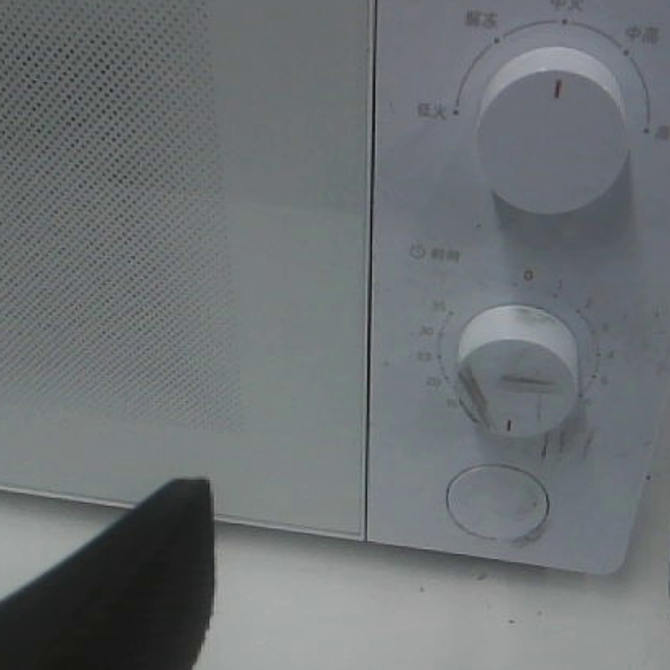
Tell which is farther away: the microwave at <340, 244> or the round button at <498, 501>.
The round button
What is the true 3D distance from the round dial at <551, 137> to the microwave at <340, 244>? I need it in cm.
7.4 cm
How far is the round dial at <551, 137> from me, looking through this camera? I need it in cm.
19.5 cm
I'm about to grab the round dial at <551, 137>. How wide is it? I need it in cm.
3.5 cm
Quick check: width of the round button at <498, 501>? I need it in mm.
35 mm
